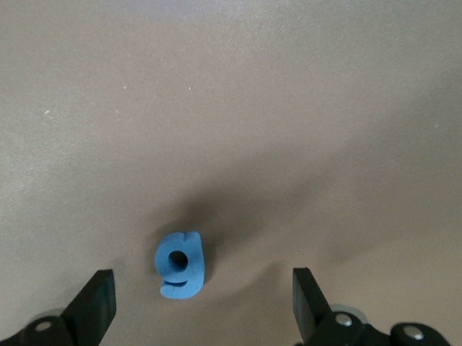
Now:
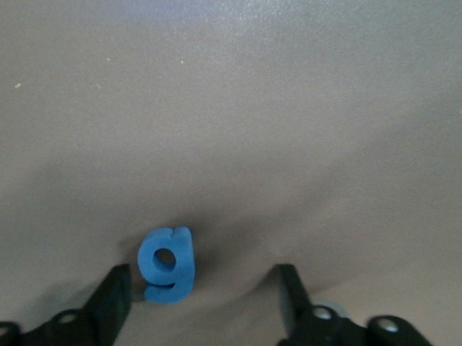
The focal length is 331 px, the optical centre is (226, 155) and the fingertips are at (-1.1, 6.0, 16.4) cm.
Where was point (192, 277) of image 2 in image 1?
[202, 276]
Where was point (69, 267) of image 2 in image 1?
[83, 258]
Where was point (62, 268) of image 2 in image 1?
[77, 259]
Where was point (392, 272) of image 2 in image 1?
[389, 253]
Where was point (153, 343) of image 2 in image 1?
[169, 333]
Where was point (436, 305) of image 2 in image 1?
[431, 282]
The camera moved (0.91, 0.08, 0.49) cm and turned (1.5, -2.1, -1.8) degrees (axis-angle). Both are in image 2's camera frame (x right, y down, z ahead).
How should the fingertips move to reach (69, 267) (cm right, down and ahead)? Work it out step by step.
In image 1: (83, 258)
Lens distortion: small
With the camera's turn undone = (83, 258) rotated by (-1.5, 2.1, 1.8) degrees = (93, 262)
Parallax in x = 93 - 69 = 24 px
Pixels from centre = 93 - 226 = -133 px
Depth = (focal length · move right - pixels from centre · move ahead) / parallax = (331 · 0.91 - (-133) · 0.49) / 24 = (301.21 - (-65.17)) / 24 = 366.38 / 24 = 15.3 cm
Right of the camera = (x - centre x) · depth / focal length = (69 - 226) · 15.3 / 331 = -7.3 cm
Down from the camera = (y - centre y) · depth / focal length = (267 - 155) · 15.3 / 331 = 5.2 cm
Offset = (right, down, depth) - fingertips = (-7.3, 5.2, 15.3) - (-1.1, 6.0, 16.4) = (-6.2, -0.8, -1.1) cm
Between the fingers? no
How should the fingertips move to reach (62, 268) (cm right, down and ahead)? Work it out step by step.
In image 1: (77, 259)
Lens distortion: small
With the camera's turn undone = (77, 259) rotated by (-1.5, 2.1, 1.8) degrees = (87, 262)
Parallax in x = 87 - 62 = 25 px
Pixels from centre = 87 - 226 = -139 px
Depth = (focal length · move right - pixels from centre · move ahead) / parallax = (331 · 0.91 - (-139) · 0.49) / 25 = (301.21 - (-68.11)) / 25 = 369.32 / 25 = 14.8 cm
Right of the camera = (x - centre x) · depth / focal length = (62 - 226) · 14.8 / 331 = -7.3 cm
Down from the camera = (y - centre y) · depth / focal length = (268 - 155) · 14.8 / 331 = 5.1 cm
Offset = (right, down, depth) - fingertips = (-7.3, 5.1, 14.8) - (-1.1, 6.0, 16.4) = (-6.2, -0.9, -1.6) cm
Between the fingers? no
